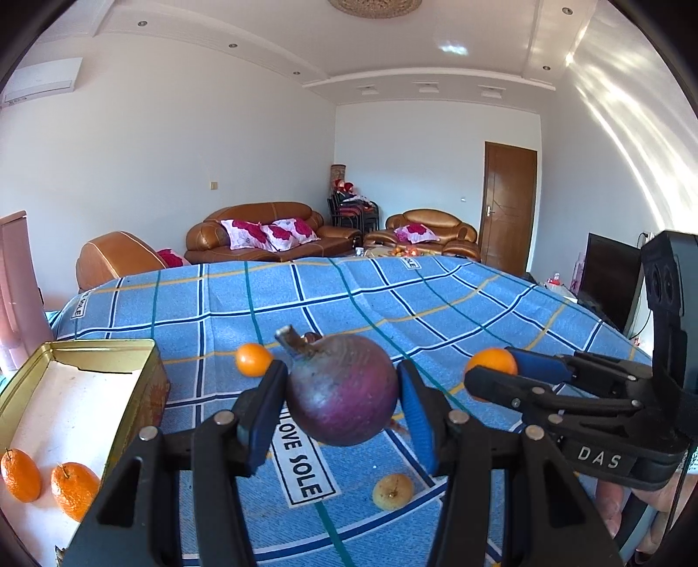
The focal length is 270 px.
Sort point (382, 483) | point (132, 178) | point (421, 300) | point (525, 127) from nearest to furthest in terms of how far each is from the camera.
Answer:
point (382, 483), point (421, 300), point (132, 178), point (525, 127)

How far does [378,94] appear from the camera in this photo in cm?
338.2

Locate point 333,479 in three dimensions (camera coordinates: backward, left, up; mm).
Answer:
(-158, 6, -128)

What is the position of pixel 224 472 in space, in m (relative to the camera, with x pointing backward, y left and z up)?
(-0.053, 0.030, -0.045)

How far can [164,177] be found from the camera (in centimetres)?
196.6

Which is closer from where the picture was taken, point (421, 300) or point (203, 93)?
point (421, 300)

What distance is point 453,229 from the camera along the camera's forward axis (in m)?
3.478

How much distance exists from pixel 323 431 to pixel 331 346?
0.034 m

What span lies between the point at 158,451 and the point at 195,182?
9.710 ft

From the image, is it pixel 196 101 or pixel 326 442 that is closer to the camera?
pixel 326 442

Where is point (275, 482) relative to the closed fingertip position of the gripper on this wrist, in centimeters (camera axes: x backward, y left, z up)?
(-2.0, 4.6, -9.4)

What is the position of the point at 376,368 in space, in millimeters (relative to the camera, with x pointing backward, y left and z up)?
(-101, -14, -27)

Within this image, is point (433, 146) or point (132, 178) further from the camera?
point (433, 146)

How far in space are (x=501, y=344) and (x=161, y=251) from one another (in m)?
2.176

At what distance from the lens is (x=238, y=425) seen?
0.072 metres

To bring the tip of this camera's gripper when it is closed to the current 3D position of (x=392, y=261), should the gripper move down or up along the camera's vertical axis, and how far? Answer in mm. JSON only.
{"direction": "up", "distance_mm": 107}

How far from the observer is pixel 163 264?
106.4cm

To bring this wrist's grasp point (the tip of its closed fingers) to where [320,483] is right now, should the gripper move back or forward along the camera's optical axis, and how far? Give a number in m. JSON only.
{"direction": "forward", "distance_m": 0.023}

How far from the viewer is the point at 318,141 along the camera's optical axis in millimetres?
3869

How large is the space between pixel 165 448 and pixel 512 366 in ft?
0.604

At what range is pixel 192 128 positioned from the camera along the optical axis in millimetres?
2029

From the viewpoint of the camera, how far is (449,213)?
3.832 m

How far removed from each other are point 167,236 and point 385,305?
8.432ft

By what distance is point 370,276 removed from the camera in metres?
0.468

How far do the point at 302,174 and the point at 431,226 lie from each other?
2.079 meters

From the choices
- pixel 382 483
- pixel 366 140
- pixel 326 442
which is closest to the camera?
pixel 326 442

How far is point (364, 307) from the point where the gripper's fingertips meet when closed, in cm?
28.6
